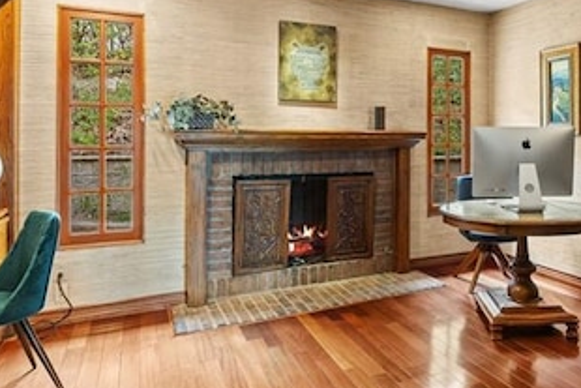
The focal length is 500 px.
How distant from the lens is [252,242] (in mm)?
4179

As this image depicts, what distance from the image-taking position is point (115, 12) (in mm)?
3800

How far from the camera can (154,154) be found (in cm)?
397

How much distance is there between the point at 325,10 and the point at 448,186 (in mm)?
2074

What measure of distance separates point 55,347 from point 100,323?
1.26 feet

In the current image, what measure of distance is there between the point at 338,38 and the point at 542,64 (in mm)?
1862

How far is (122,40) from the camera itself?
385 centimetres

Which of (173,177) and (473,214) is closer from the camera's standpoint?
(473,214)

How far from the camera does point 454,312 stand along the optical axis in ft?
11.5

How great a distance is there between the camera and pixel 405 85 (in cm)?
454

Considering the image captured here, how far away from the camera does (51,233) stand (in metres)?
2.68

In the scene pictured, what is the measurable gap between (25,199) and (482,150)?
299cm

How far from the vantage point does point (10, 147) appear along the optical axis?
357cm

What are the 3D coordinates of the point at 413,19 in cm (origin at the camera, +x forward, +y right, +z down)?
(449, 117, -167)

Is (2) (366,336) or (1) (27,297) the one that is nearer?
(1) (27,297)

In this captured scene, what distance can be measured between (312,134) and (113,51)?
150 cm

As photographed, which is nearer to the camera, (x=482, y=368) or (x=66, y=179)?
(x=482, y=368)

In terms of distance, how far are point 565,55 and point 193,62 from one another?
3.02 meters

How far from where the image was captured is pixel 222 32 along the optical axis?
402 centimetres

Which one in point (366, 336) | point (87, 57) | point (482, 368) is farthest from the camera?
point (87, 57)

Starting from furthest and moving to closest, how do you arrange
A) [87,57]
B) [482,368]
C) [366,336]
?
[87,57] → [366,336] → [482,368]

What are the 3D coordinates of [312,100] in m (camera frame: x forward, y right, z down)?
(4.29, 0.21, -0.81)

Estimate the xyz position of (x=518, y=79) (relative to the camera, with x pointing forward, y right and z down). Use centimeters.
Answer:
(437, 219, -110)
